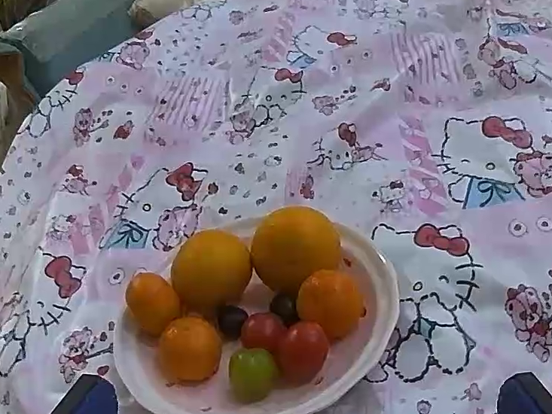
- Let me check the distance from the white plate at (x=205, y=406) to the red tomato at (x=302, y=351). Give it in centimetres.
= 7.0
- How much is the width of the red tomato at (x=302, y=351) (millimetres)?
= 29
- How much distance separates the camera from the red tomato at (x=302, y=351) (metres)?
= 0.272
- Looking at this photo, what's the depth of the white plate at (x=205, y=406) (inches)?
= 10.7
